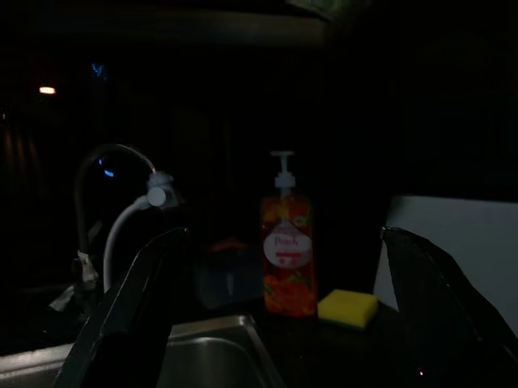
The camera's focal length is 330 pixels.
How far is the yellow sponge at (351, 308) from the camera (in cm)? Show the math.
Actual size ≈ 8.0 cm
Edge pixels: (321, 301), (374, 314)
Size in pixels = √((374 - 321)² + (314 - 301)²) = 55 px
Distance from the camera = focal length · actual size / size in pixels = 330 · 8.0 / 55 = 48.0 cm
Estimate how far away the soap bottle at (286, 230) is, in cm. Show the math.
Actual size ≈ 26.2 cm
Edge pixels: (283, 151), (291, 316)
Size in pixels = √((291 - 283)² + (316 - 151)²) = 165 px
Distance from the camera = focal length · actual size / size in pixels = 330 · 26.2 / 165 = 52.4 cm
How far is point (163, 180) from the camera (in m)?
0.479
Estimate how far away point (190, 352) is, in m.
0.522
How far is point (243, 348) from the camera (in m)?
0.501
